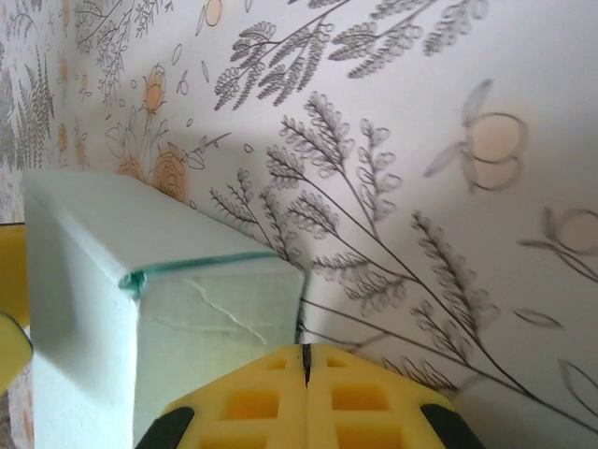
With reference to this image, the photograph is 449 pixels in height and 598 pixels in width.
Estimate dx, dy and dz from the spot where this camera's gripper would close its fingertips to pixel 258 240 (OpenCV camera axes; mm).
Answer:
(-14, -31, 17)

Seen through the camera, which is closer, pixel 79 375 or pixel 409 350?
pixel 409 350

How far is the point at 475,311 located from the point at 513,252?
13 millimetres

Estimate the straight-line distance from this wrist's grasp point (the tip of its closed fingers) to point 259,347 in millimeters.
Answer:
13

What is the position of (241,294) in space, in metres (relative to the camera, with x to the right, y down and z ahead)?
(-0.014, 0.016, 0.086)

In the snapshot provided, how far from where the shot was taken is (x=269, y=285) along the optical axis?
0.090 m

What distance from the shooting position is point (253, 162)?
11.0 cm

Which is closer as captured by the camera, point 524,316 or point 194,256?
point 524,316

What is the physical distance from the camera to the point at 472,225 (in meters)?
0.067

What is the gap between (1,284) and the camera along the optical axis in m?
0.158

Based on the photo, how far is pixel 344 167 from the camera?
8.7 centimetres

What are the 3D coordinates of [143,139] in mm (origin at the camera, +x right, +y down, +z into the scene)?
(-70, -37, 161)

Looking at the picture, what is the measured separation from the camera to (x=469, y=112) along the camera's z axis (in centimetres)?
6.6

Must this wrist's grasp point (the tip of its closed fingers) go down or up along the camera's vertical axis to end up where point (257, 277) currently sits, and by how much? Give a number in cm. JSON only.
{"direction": "up", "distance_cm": 2.3}

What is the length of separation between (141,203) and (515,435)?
11.7cm

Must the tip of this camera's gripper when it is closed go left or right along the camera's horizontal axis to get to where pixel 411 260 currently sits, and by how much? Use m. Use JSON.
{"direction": "right", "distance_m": 0.022}

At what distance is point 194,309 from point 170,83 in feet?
0.324

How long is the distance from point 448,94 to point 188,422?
73mm

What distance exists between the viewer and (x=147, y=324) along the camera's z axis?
76 mm

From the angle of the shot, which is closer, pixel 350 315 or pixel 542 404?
pixel 542 404

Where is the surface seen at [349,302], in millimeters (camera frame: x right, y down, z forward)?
(12, 19, 88)

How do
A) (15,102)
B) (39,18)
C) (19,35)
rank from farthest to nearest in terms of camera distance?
1. (15,102)
2. (19,35)
3. (39,18)

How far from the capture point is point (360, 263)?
0.280ft

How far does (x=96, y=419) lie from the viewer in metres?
0.099

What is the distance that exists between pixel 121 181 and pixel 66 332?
62mm

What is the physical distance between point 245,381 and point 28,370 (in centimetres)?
46.1

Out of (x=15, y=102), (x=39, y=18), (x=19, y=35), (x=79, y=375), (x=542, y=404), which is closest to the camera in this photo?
(x=542, y=404)
